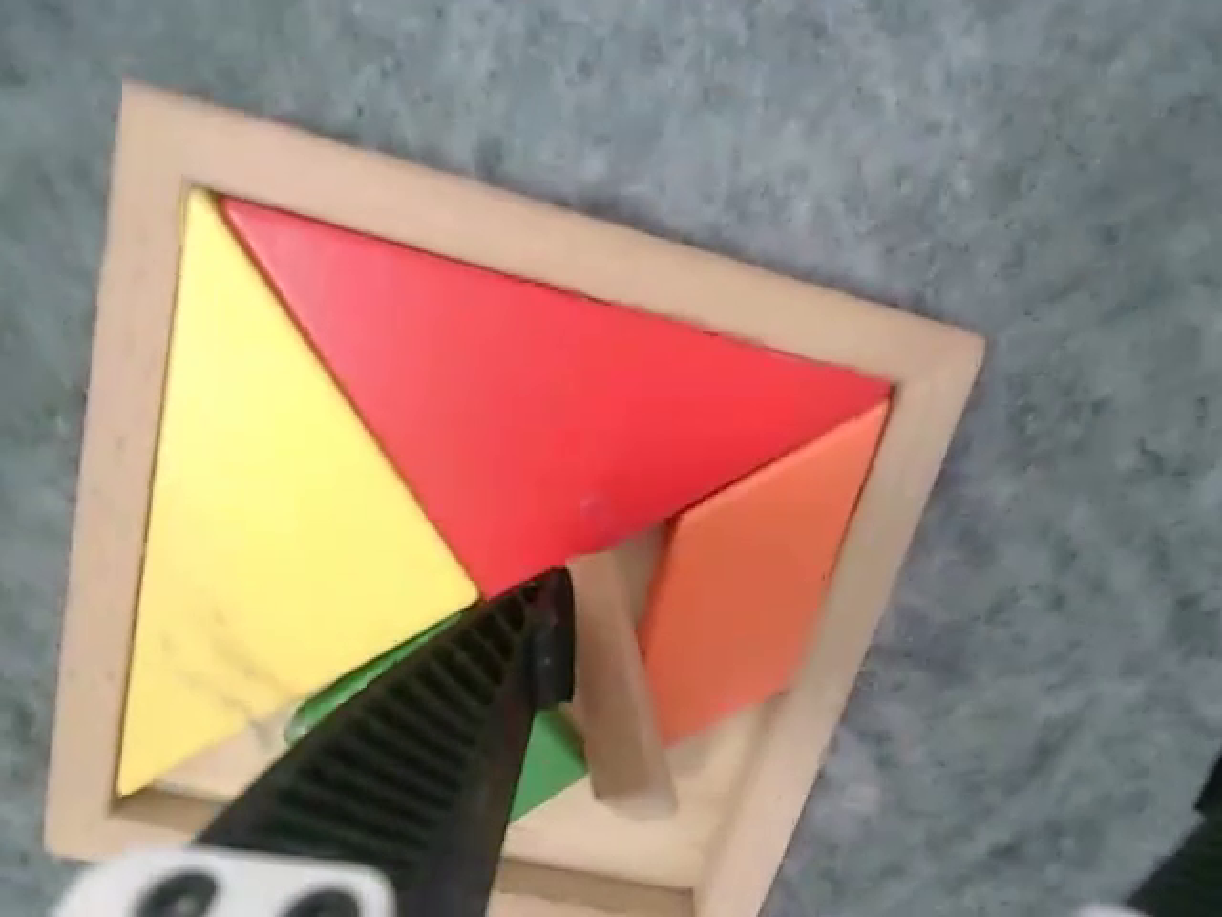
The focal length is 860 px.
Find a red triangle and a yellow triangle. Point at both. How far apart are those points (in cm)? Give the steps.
Red triangle: pixel (548, 421), depth ≈ 12.5 cm
Yellow triangle: pixel (294, 562), depth ≈ 12.9 cm
Gap across the image ≈ 4.4 cm
Depth gap = 12.9 − 12.5 = 0.4 cm
Distance = √(gap across the image² + depth gap²) = √(4.4² + 0.4²) = 4.4 cm
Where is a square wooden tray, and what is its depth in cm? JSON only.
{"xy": [707, 860], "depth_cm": 15.7}
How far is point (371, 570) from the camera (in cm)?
13.0
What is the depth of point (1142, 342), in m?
0.138
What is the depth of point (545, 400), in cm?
12.4
